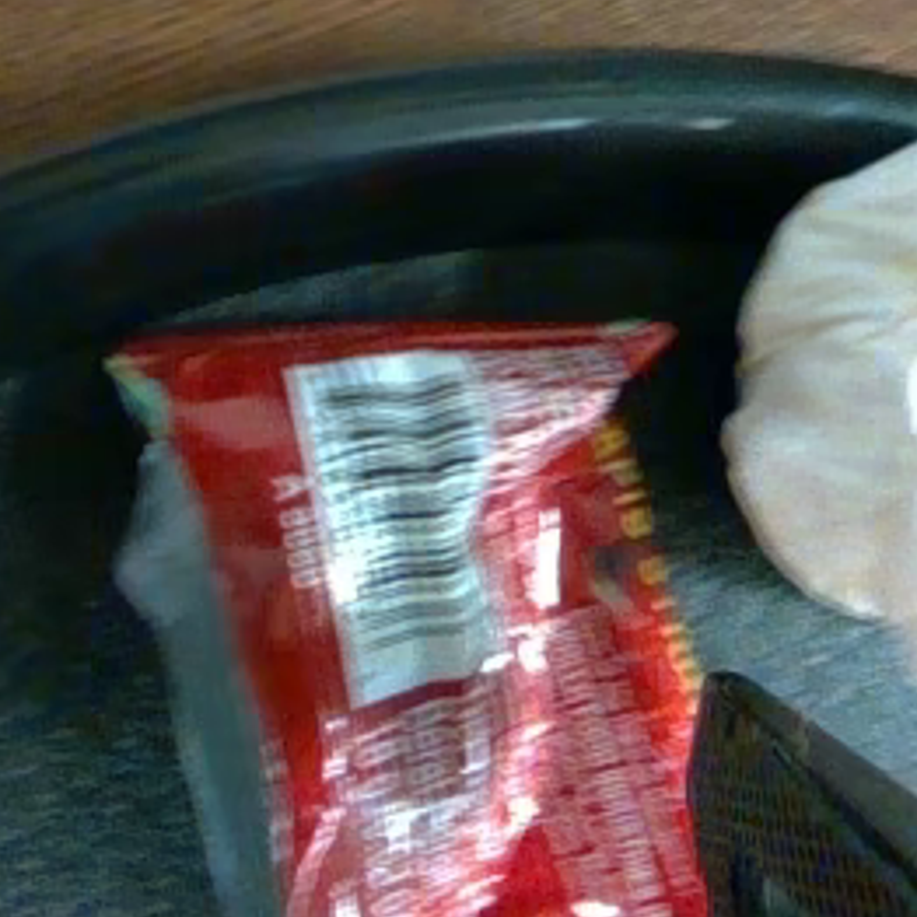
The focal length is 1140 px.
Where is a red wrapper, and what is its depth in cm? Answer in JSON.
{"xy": [397, 460], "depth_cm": 10.5}
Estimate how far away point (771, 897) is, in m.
0.081
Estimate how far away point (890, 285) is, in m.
0.107
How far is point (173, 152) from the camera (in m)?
0.105
